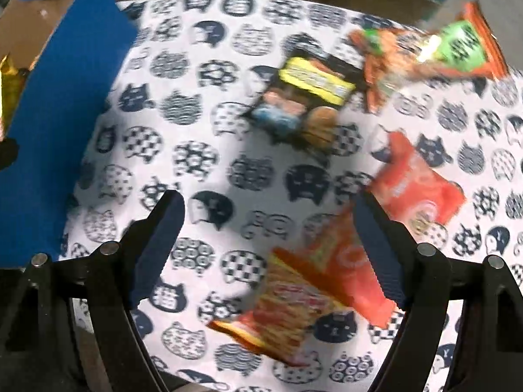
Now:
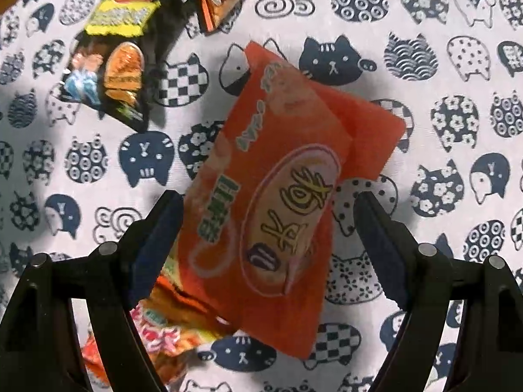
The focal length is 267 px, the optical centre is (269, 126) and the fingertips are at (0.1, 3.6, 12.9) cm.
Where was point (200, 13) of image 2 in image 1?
[364, 96]
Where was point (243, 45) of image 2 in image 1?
[386, 128]
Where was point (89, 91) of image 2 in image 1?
[282, 126]
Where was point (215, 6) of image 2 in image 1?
[381, 99]
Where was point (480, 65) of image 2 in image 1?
[508, 170]
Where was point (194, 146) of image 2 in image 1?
[344, 185]
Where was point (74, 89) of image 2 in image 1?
[264, 119]
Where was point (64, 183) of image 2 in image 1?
[222, 184]
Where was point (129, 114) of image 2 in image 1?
[313, 153]
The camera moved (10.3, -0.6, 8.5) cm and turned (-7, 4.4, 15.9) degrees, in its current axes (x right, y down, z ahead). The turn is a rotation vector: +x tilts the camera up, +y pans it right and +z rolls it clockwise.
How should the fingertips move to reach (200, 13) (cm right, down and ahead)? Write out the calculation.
In image 1: (364, 96)
Lens distortion: too large to triangulate
Depth by eye ≈ 16.3 cm
Right of the camera ≈ -4.7 cm
Down from the camera ≈ -7.6 cm
From the fingertips = (right, down, depth) - fingertips = (-4.7, -7.6, 16.3) - (0.1, 3.6, 12.9) = (-4.8, -11.2, 3.4) cm
Between the fingers? no
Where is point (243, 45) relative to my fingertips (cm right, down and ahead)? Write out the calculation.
In image 1: (386, 128)
Lens distortion: too large to triangulate
Depth by eye ≈ 16.3 cm
Right of the camera ≈ -1.7 cm
Down from the camera ≈ -5.2 cm
From the fingertips = (right, down, depth) - fingertips = (-1.7, -5.2, 16.3) - (0.1, 3.6, 12.9) = (-1.8, -8.8, 3.4) cm
Between the fingers? no
